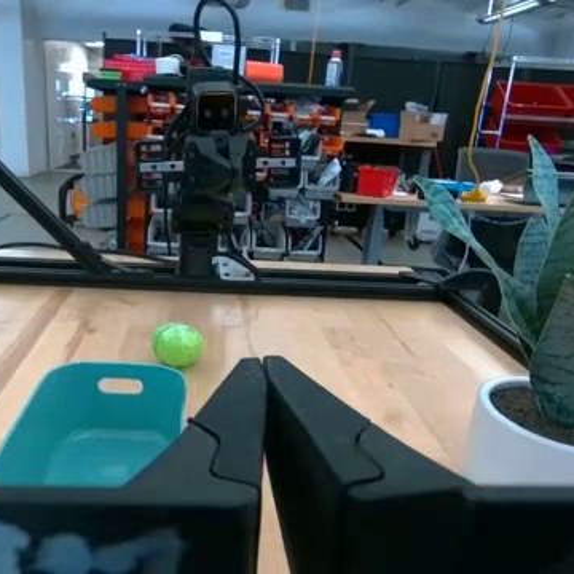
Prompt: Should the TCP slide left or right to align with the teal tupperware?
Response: left

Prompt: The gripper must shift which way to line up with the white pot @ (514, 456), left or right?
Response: right

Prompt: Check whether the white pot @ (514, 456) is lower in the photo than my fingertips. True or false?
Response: true

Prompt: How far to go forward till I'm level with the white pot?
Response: about 16.8 centimetres

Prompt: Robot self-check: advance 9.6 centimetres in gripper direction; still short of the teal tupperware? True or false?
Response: true

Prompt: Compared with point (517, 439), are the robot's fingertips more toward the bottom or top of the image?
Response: top

